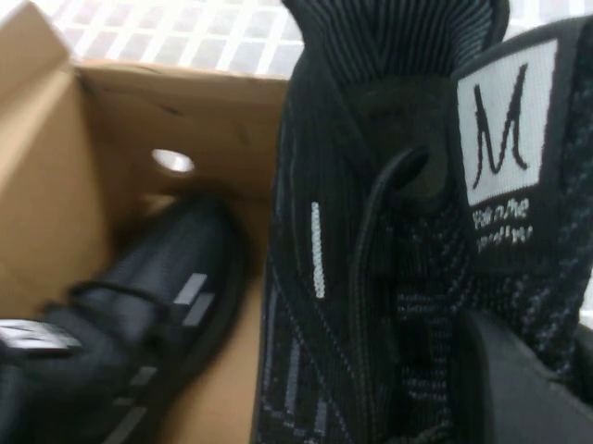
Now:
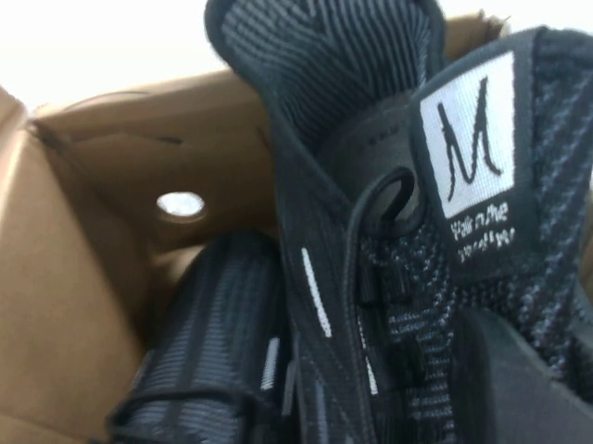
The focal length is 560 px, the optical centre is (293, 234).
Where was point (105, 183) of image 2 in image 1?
[118, 128]
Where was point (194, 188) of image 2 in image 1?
[183, 151]
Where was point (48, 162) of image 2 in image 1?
[81, 102]
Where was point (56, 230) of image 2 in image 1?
[73, 152]
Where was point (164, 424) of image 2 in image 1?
[105, 303]
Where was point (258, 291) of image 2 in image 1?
[202, 238]
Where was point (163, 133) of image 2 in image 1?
[168, 106]
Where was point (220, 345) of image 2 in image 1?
[161, 266]
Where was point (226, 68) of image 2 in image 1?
[219, 76]
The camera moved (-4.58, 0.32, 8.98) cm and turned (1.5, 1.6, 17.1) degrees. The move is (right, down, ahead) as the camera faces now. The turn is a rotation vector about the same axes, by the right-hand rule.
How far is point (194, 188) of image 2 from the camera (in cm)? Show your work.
Match in image 1: (183, 151)
Lens distortion: small
Corrected for the turn = (183, 151) rotated by (-1.5, -1.6, -17.1) degrees = (150, 204)
Shift in x = 150 − 194 = -44 px
Pixels from centre = 150 − 293 = -143 px
Depth = (focal length × move right − pixels from centre × move ahead) / shift = (560 × (-4.58) − (-143) × 8.98) / (-44) = (-2564.8 − (-1284.14)) / (-44) = -1280.66 / (-44) = 29.1 cm
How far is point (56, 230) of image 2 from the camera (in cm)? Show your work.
Match in image 1: (73, 152)
Lens distortion: small
Corrected for the turn = (73, 152) rotated by (-1.5, -1.6, -17.1) degrees = (43, 237)
Shift in x = 43 − 56 = -13 px
Pixels from centre = 43 − 293 = -250 px
Depth = (focal length × move right − pixels from centre × move ahead) / shift = (560 × (-4.58) − (-250) × 8.98) / (-13) = (-2564.8 − (-2245)) / (-13) = -319.8 / (-13) = 24.6 cm
